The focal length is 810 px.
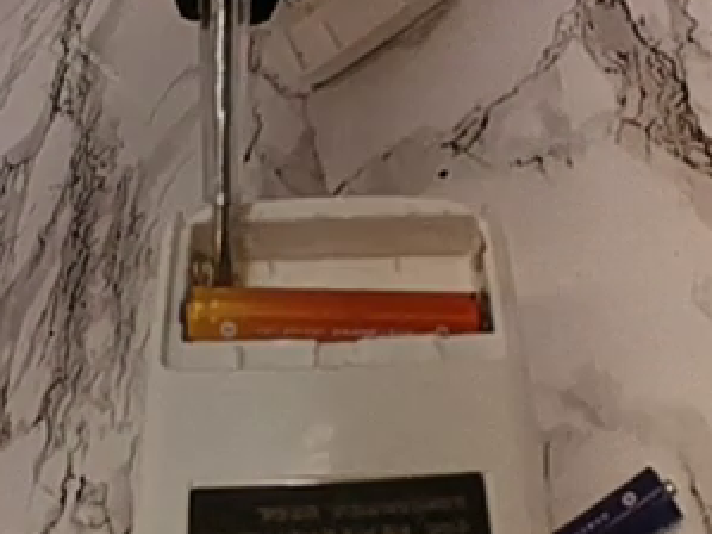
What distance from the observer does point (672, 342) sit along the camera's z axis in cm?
13.6

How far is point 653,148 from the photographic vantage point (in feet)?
0.515

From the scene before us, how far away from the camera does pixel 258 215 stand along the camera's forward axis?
0.127 metres

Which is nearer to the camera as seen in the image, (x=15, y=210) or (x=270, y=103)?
(x=270, y=103)

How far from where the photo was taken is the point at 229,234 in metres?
0.125

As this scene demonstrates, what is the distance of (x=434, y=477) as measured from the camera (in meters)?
0.097

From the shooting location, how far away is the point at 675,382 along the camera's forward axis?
0.434 feet

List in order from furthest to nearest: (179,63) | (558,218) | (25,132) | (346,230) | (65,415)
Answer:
(25,132) → (179,63) → (65,415) → (558,218) → (346,230)

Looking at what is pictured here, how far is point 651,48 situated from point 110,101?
0.644 ft

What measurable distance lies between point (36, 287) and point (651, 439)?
0.651ft

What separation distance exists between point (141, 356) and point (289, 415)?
0.116 meters

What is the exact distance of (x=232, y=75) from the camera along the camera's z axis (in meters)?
0.120

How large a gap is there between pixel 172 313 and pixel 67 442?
0.371 ft

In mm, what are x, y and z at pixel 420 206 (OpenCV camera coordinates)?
(10, -10, 130)

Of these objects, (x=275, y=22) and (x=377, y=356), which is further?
(x=275, y=22)

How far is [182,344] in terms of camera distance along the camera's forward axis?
11.1 cm

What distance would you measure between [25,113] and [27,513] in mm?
190

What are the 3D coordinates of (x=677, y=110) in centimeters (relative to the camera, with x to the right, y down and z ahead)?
(6.7, -3.3, 15.8)

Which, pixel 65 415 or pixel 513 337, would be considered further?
pixel 65 415

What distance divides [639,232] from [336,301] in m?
0.068

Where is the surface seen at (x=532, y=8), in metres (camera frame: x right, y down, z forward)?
(0.045, -0.066, 0.195)

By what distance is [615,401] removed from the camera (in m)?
0.136

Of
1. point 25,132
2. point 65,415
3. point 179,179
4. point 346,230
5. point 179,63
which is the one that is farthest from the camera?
point 25,132
